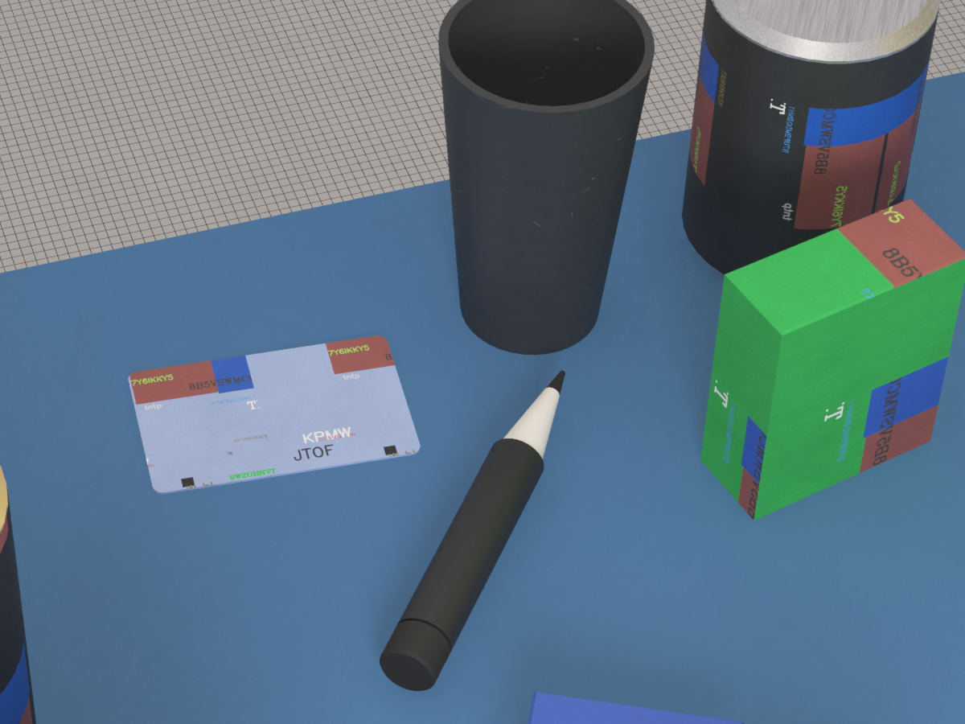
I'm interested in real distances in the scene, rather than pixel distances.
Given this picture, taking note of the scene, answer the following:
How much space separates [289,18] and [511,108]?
1483mm

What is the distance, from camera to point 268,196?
2.175m

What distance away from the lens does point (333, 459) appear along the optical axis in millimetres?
915

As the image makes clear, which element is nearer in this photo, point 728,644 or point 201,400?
point 728,644

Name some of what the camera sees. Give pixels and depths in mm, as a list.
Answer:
- card [272,414]: 928 mm
- can [801,120]: 915 mm

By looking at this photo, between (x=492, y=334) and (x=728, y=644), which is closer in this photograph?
(x=728, y=644)

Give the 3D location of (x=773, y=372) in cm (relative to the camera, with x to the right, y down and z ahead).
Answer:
(8.6, 0.3, 85.8)

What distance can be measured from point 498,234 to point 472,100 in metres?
0.054

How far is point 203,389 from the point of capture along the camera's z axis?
93.5cm

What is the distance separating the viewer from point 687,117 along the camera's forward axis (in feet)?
7.403

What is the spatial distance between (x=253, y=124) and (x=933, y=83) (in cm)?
122.7

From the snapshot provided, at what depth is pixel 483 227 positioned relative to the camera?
2.995 feet

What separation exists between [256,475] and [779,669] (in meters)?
0.176

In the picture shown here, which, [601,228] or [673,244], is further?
[673,244]

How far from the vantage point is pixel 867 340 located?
87.1cm

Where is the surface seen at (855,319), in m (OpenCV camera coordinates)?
(0.111, -0.013, 0.860)

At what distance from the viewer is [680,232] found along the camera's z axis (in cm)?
99.7

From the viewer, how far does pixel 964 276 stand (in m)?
0.877
